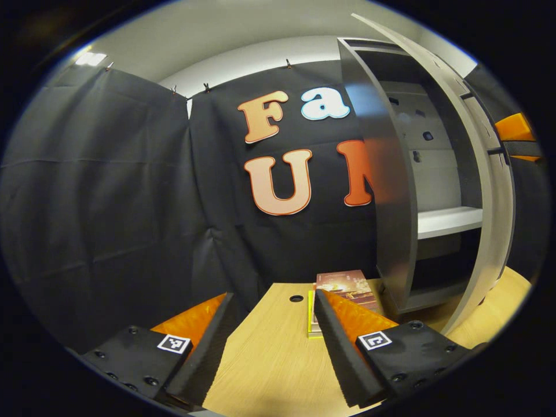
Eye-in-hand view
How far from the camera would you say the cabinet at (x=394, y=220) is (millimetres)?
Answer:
It's about 406 mm away.
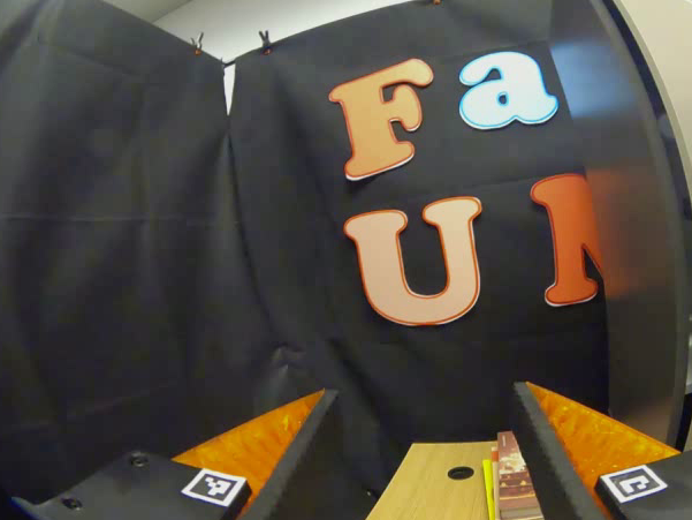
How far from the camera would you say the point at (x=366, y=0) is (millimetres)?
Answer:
It's about 923 mm away.
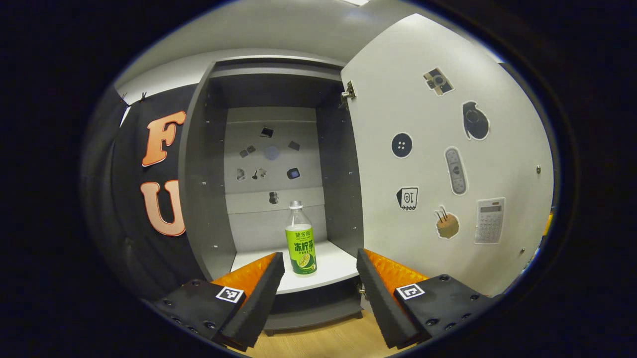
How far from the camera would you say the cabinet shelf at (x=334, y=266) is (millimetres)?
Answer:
It's about 360 mm away.
